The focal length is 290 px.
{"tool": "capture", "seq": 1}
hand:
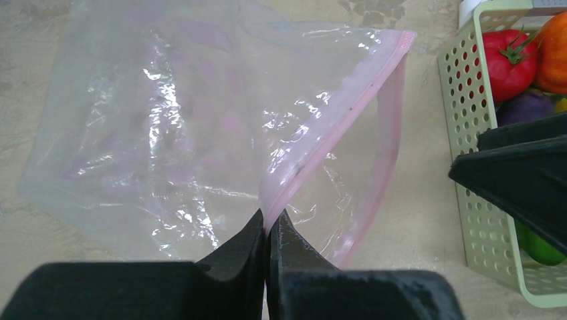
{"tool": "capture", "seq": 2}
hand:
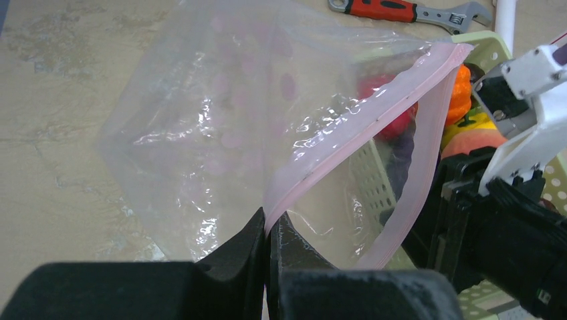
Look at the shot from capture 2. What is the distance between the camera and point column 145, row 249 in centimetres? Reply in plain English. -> Seen from the camera, point column 145, row 249 lies at a depth of 33 cm.
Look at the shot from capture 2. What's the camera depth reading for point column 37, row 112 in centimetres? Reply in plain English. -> By my estimate, point column 37, row 112 is 35 cm from the camera.
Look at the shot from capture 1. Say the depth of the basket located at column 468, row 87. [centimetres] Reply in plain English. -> Relative to the camera, the basket located at column 468, row 87 sits at a depth of 30 cm.
